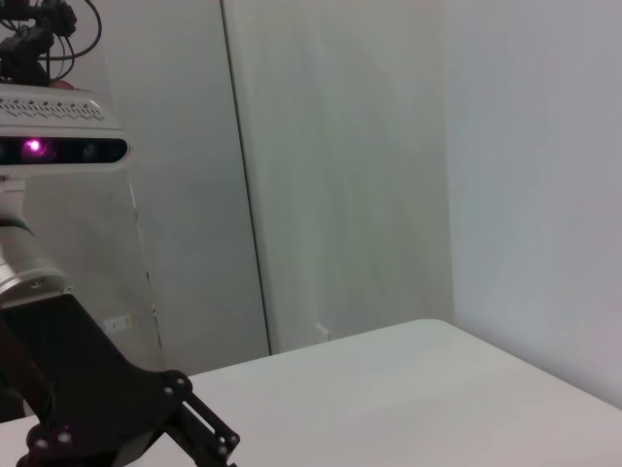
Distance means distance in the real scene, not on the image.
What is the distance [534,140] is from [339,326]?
1.063m

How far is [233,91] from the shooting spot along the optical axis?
1.980 meters

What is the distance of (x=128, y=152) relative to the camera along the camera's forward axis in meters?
0.372

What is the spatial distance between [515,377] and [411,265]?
0.580 m

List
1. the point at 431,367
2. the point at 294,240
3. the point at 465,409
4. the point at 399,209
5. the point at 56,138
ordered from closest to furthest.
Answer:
the point at 56,138 < the point at 465,409 < the point at 431,367 < the point at 399,209 < the point at 294,240

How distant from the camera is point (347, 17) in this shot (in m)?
1.223

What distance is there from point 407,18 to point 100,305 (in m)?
1.481

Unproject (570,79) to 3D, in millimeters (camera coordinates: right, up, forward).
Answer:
(219, 135, 513)

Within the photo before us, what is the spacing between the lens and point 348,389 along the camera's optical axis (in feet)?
1.971

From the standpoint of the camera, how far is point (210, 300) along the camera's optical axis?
211.3 cm

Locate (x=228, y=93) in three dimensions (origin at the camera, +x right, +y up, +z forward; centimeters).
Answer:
(-29.5, 47.2, 196.2)

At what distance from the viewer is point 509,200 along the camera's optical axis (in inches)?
24.14

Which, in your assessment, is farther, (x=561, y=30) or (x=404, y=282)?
(x=404, y=282)

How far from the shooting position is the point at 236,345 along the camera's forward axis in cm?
217.4

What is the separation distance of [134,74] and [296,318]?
93.2cm

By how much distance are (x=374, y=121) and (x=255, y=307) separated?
44.74 inches

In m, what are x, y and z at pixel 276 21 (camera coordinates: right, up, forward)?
(-0.108, 0.561, 1.555)

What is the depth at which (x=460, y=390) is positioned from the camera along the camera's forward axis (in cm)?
57.9

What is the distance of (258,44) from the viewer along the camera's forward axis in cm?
169.6

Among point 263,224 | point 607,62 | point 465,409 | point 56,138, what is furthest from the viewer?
point 263,224

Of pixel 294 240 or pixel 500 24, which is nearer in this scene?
pixel 500 24

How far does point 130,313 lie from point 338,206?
1004mm

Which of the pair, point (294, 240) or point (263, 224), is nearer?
point (294, 240)
